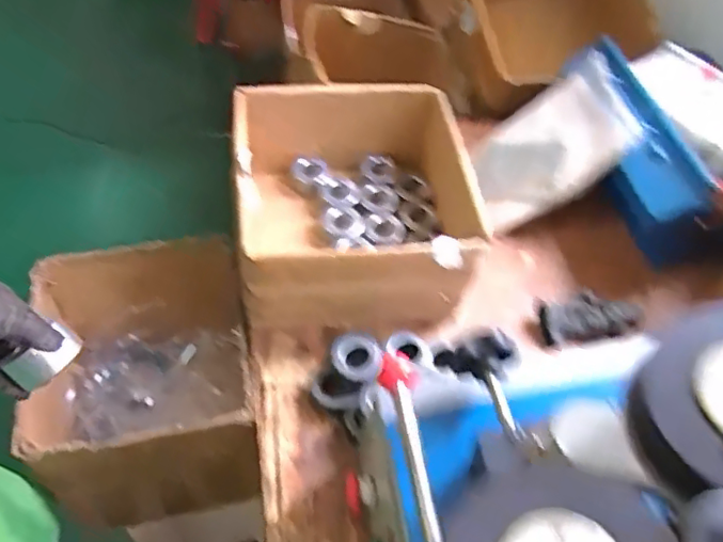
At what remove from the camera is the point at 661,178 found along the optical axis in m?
0.922

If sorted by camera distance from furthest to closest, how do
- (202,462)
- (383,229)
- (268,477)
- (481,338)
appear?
(383,229), (202,462), (268,477), (481,338)

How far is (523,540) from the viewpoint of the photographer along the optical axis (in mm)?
337

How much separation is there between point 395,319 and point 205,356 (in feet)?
1.328

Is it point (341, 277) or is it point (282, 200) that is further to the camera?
point (282, 200)

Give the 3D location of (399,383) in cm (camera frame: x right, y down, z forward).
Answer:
(3.1, 9.0, 50.5)

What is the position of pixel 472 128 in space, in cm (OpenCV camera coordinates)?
(20.7, -26.6, 117.5)

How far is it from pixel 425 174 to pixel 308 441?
0.456 m

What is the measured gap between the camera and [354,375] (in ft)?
2.544

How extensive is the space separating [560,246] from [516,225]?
0.277ft

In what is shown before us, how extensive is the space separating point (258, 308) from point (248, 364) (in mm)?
80

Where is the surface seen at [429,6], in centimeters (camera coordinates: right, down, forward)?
(16.5, -63.9, 152.3)

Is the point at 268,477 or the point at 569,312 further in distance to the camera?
the point at 569,312

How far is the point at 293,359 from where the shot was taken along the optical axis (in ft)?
2.875

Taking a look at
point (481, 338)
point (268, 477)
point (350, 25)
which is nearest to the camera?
point (481, 338)

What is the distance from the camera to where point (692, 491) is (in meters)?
0.365

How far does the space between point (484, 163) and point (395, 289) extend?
38.7cm

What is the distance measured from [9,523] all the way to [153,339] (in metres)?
0.435

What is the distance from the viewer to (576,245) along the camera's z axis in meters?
1.039

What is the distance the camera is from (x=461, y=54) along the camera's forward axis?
1.263 m

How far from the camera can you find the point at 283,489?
75.9 centimetres

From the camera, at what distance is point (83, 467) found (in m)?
0.799

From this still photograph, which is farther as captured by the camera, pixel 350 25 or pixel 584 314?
pixel 350 25
